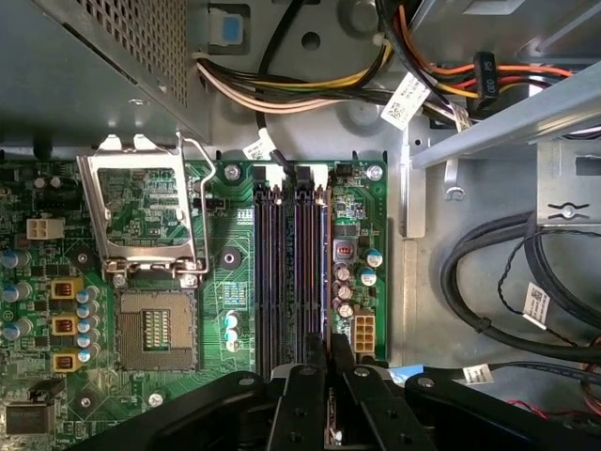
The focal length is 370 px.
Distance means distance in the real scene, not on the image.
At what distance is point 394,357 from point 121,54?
186 mm

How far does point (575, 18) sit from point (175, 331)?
220 millimetres

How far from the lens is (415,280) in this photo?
0.205 m

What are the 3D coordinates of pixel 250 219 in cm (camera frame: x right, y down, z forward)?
(-2.6, -0.5, 18.8)

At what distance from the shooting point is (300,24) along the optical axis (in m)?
0.194

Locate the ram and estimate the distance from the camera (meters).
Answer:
(326, 268), 0.181 meters

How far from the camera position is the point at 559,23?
0.472ft

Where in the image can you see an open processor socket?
[155,329]

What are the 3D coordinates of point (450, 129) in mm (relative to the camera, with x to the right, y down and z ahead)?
(77, -52, 192)

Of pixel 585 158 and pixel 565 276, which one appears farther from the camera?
pixel 565 276

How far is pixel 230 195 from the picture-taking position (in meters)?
0.187

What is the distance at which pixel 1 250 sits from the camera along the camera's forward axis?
18.4 centimetres

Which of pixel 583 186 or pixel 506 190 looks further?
pixel 506 190

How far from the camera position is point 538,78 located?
0.174 metres

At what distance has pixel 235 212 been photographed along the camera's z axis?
0.187m

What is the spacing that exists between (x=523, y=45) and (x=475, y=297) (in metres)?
0.127

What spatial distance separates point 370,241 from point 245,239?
6.3 centimetres

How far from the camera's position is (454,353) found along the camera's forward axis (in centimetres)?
20.7

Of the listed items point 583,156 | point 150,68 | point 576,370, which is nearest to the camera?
point 150,68
